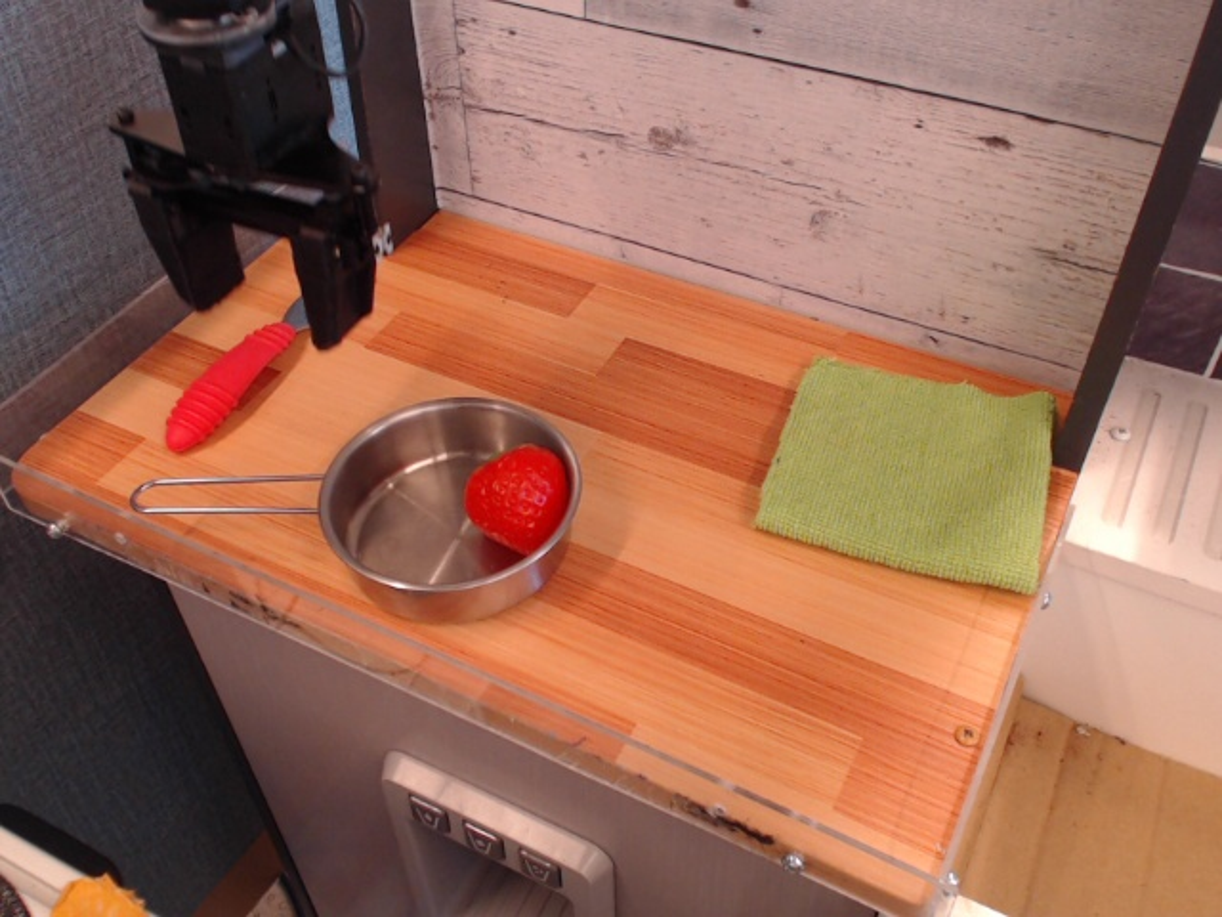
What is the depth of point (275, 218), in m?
0.38
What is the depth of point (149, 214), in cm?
39.4
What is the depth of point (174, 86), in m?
0.35
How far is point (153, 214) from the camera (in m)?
0.39
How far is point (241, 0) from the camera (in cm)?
33.6
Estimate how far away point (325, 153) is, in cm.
37.4
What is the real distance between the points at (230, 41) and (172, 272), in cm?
10.4
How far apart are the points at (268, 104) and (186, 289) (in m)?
0.09
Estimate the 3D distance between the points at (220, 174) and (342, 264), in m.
0.05
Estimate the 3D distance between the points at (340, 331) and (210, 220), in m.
0.07
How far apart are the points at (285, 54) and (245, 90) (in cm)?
2.1
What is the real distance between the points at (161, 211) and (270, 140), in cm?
5.2
